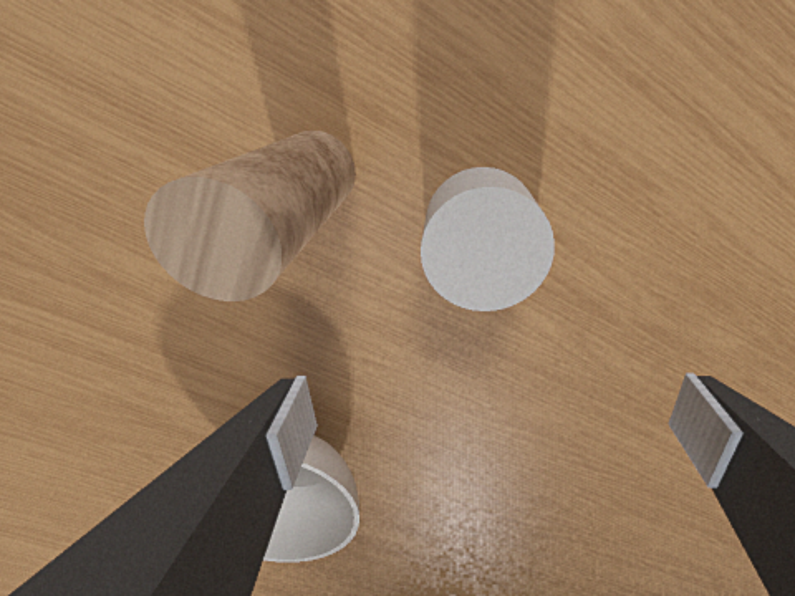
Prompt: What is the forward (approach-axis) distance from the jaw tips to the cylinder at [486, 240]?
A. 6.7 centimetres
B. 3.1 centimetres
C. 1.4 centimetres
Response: A. 6.7 centimetres

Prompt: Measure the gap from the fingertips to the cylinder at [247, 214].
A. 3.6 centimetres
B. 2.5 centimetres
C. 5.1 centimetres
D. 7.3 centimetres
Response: D. 7.3 centimetres

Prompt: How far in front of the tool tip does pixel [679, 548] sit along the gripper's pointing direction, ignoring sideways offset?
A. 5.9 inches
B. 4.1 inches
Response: B. 4.1 inches

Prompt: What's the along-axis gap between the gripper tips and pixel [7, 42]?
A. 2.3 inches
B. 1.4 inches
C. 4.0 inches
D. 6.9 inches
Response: C. 4.0 inches

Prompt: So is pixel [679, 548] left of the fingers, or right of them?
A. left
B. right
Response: B. right

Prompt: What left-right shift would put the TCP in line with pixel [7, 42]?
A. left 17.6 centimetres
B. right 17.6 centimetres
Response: A. left 17.6 centimetres

